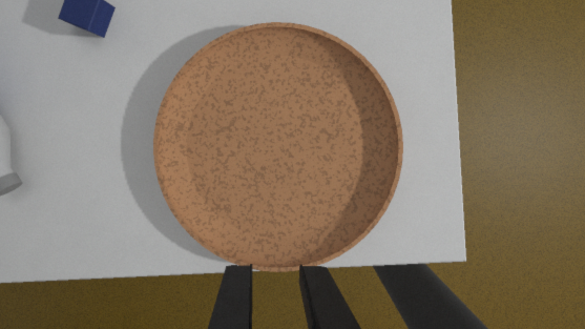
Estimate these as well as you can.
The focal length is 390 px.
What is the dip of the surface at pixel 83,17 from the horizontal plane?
0 degrees
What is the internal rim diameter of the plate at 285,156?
25.9 centimeters
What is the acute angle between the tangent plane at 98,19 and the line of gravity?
1 degree
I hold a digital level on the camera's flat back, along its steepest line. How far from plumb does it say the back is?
84 degrees
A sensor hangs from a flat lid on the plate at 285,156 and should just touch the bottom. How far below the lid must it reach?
2.2 centimeters
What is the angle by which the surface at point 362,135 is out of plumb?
89 degrees
